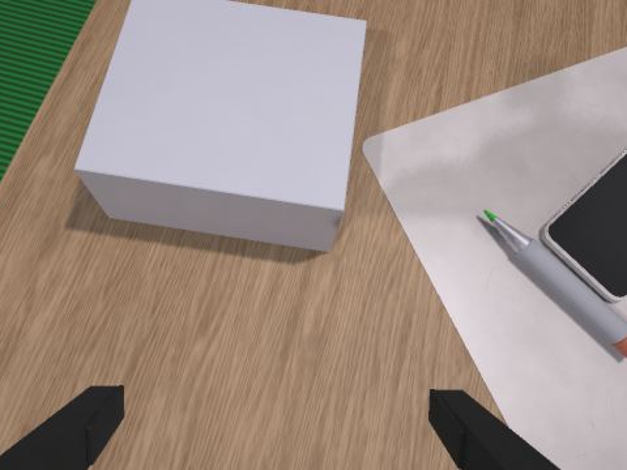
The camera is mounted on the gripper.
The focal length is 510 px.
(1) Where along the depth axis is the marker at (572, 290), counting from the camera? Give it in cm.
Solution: Approximately 37.4cm
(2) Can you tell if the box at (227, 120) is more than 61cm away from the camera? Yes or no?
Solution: No
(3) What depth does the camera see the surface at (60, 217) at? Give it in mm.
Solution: Approximately 376mm
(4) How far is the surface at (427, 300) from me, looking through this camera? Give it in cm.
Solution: Approximately 38.0cm
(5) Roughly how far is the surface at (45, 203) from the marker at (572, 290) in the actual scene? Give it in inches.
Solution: Approximately 15.6in
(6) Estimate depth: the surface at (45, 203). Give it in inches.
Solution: Approximately 14.9in
